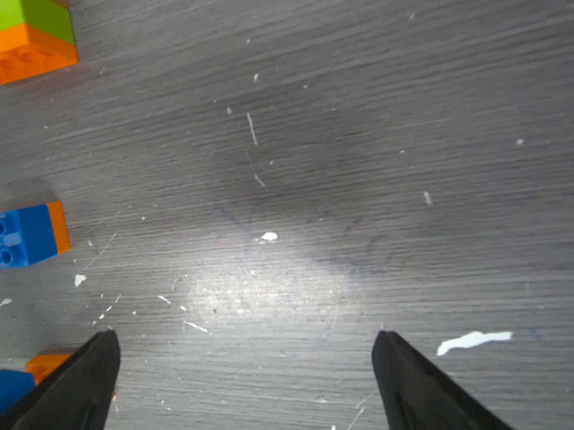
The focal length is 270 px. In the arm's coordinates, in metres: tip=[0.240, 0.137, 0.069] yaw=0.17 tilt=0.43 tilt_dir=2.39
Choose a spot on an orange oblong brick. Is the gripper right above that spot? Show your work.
Orange oblong brick: at (19, 53)
Where the gripper would land: (283, 273)
Offset right in the image ≈ -0.141 m
Offset up in the image ≈ 0.111 m
Image right, in the arm's axes = (cos(yaw), sin(yaw)) = (cos(0.17), sin(0.17)) = (0.986, 0.169)
Image up, in the arm's axes = (-sin(yaw), cos(yaw)) = (-0.169, 0.986)
Move = offset right × image right + offset up × image up = -0.141 × (0.986, 0.169) + 0.111 × (-0.169, 0.986) = (-0.158, 0.086) m
New position = tip + move = (0.240, 0.137) + (-0.158, 0.086) = (0.082, 0.223) m
Distance to move = √((-0.158)² + 0.086²) = 0.180 m
Lined up (within 0.02 m)? 0.180 ≥ 0.02, so no
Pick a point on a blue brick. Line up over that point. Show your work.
Blue brick: at (17, 237)
Where the gripper would land: (283, 273)
Offset right in the image ≈ -0.154 m
Offset up in the image ≈ 0.014 m
Image right, in the arm's axes = (cos(yaw), sin(yaw)) = (cos(0.17), sin(0.17)) = (0.986, 0.169)
Image up, in the arm's axes = (-sin(yaw), cos(yaw)) = (-0.169, 0.986)
Move = offset right × image right + offset up × image up = -0.154 × (0.986, 0.169) + 0.014 × (-0.169, 0.986) = (-0.154, -0.012) m
New position = tip + move = (0.240, 0.137) + (-0.154, -0.012) = (0.086, 0.125) m
Distance to move = √((-0.154)² + (-0.012)²) = 0.154 m
Lined up before moving (within 0.02 m)? 0.154 ≥ 0.02, so no
